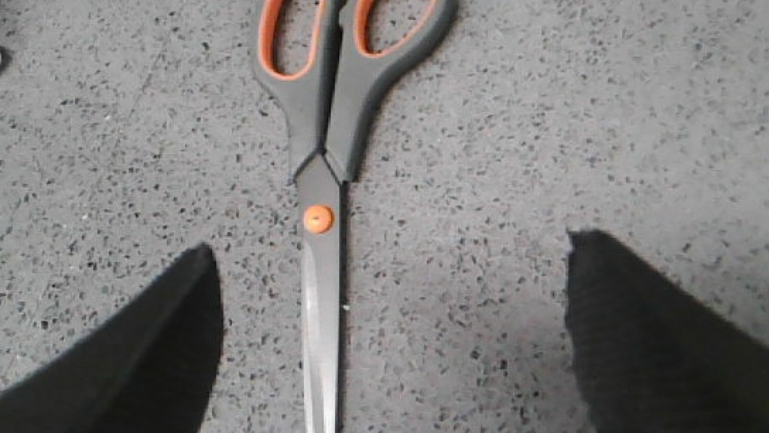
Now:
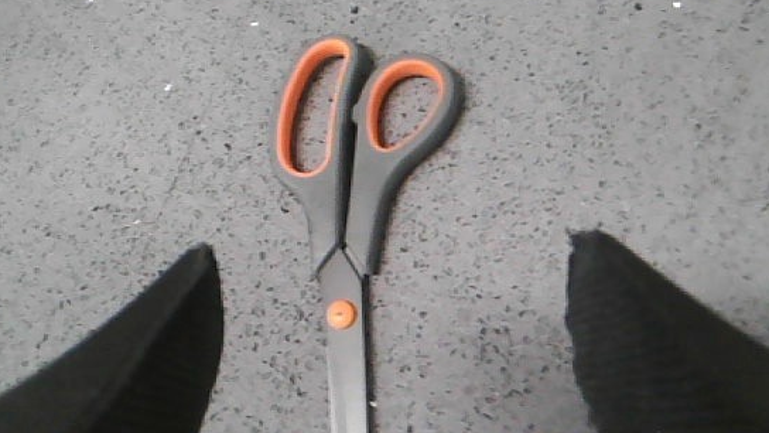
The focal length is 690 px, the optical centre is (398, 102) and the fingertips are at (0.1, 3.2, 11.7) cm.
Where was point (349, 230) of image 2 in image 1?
[330, 136]
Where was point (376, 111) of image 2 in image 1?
[364, 16]
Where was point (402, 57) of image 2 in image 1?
out of view
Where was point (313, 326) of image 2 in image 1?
[288, 229]
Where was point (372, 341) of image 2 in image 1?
[348, 247]
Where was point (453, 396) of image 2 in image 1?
[427, 303]
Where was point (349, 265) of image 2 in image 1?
[329, 171]
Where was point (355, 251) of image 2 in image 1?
[335, 157]
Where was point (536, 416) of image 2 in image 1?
[510, 325]
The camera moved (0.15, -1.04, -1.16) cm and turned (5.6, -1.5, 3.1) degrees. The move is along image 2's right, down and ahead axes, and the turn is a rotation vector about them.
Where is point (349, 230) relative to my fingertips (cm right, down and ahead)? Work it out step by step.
Same point in image 1: (330, 136)
Lens distortion: small
Corrected for the turn = (330, 136) rotated by (-5.6, 1.5, -3.1) degrees = (351, 207)
Parallax in y = 207 - 230 = -23 px
Pixels from centre = 207 - 102 = 105 px
Depth = (focal length × move down - pixels from centre × move ahead) / parallax = (690 × (-1.04) - 105 × (-1.16)) / (-23) = (-717.6 - (-121.8)) / (-23) = -595.8 / (-23) = 25.9 cm
Right of the camera = (x - centre x) × depth / focal length = (349 - 398) × 25.9 / 690 = -1.8 cm
Down from the camera = (y - centre y) × depth / focal length = (230 - 102) × 25.9 / 690 = 4.8 cm
Offset = (right, down, depth) - fingertips = (-1.8, 4.8, 25.9) - (0.1, 3.2, 11.7) = (-1.9, 1.6, 14.2) cm
Between the fingers? no
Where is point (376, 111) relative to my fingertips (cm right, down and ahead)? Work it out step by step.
Same point in image 1: (364, 16)
Lens distortion: small
Corrected for the turn = (364, 16) rotated by (-5.6, 1.5, -3.1) degrees = (380, 85)
Parallax in y = 85 - 111 = -26 px
Pixels from centre = 85 - 102 = -17 px
Depth = (focal length × move down - pixels from centre × move ahead) / parallax = (690 × (-1.04) - (-17) × (-1.16)) / (-26) = (-717.6 - 19.72) / (-26) = -737.32 / (-26) = 28.4 cm
Right of the camera = (x - centre x) × depth / focal length = (376 - 398) × 28.4 / 690 = -0.9 cm
Down from the camera = (y - centre y) × depth / focal length = (111 - 102) × 28.4 / 690 = 0.4 cm
Offset = (right, down, depth) - fingertips = (-0.9, 0.4, 28.4) - (0.1, 3.2, 11.7) = (-1.0, -2.8, 16.7) cm
Between the fingers? no
